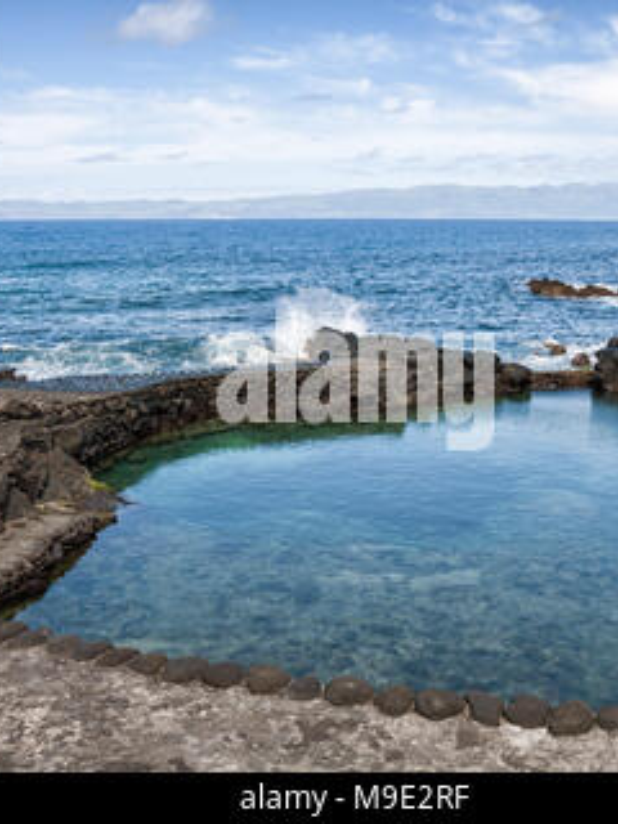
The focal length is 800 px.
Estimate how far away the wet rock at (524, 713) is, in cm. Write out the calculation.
Edges: (504, 711), (549, 711)
True size ~ 40.4 cm
Apparent size = 549 - 504 = 45 px
Depth = focal length * true size / apparent size = 800 * 40.4 / 45 = 718.2 cm
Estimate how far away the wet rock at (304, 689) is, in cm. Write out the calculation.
Edges: (287, 687), (322, 687)
True size ~ 33.9 cm
Apparent size = 322 - 287 = 35 px
Depth = focal length * true size / apparent size = 800 * 33.9 / 35 = 774.9 cm
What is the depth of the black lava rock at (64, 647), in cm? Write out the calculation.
Edges: (48, 643), (78, 647)
True size ~ 32.1 cm
Apparent size = sqrt((78 - 48)**2 + (647 - 643)**2) = 30 px
Depth = focal length * true size / apparent size = 800 * 32.1 / 30 = 856.0 cm
